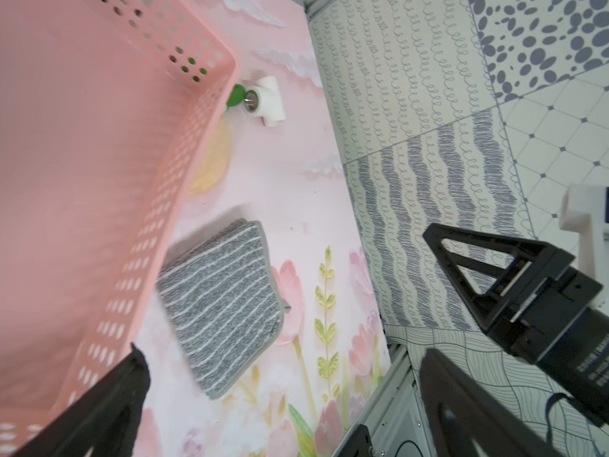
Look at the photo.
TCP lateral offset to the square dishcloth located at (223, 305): left: 7 centimeters
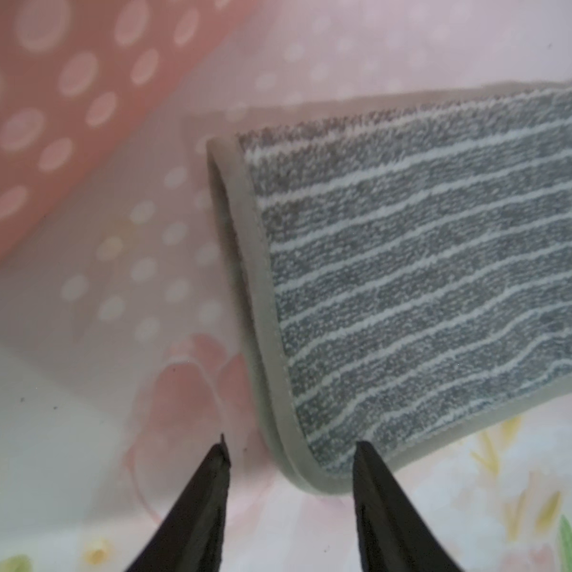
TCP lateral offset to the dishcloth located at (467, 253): right: 7 centimeters
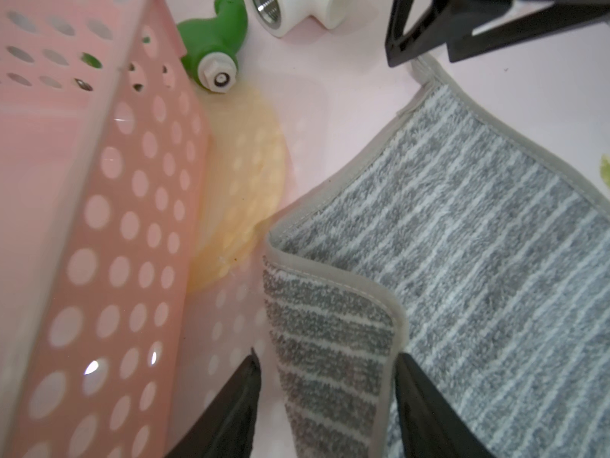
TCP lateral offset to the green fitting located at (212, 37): left: 7 centimeters
